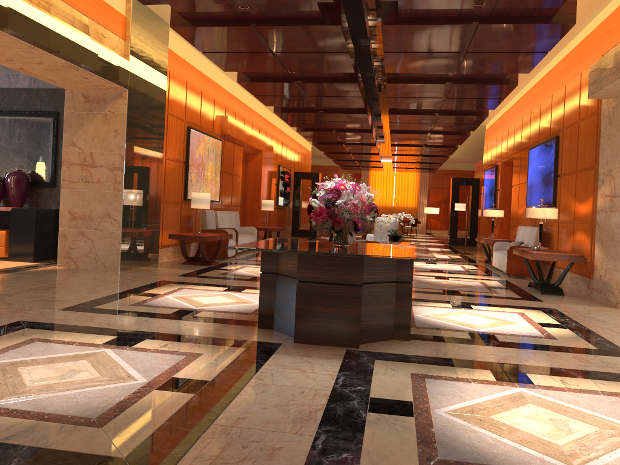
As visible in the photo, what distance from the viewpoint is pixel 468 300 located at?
6.89m

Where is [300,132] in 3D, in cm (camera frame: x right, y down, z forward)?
(-29, -227, 1560)

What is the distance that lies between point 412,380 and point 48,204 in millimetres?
8058

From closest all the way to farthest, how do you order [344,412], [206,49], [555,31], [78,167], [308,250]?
[344,412] < [308,250] < [555,31] < [206,49] < [78,167]

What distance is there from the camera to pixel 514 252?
863 cm

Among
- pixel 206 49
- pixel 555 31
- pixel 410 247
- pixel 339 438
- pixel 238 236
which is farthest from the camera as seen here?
pixel 238 236

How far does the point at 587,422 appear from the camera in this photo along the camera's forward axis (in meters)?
2.86

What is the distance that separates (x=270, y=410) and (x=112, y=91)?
6.63 meters

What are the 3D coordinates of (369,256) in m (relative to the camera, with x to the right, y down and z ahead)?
(0.45, 0.34, 4.02)

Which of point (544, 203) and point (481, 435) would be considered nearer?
point (481, 435)

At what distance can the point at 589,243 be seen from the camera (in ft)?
25.6

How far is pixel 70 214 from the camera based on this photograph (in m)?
8.22

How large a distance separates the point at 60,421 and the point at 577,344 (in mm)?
4120

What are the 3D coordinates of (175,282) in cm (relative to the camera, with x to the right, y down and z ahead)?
(-180, 96, 722)

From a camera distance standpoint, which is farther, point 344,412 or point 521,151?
point 521,151

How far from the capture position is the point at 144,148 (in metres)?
8.67

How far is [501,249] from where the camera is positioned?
11.4 metres

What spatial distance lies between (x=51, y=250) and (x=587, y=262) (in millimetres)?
8500

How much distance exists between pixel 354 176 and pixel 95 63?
25273 mm

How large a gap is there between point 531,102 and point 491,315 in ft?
24.3

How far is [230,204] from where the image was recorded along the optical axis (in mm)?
13525

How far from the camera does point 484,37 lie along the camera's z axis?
21.7ft

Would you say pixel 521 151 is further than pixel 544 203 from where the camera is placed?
Yes
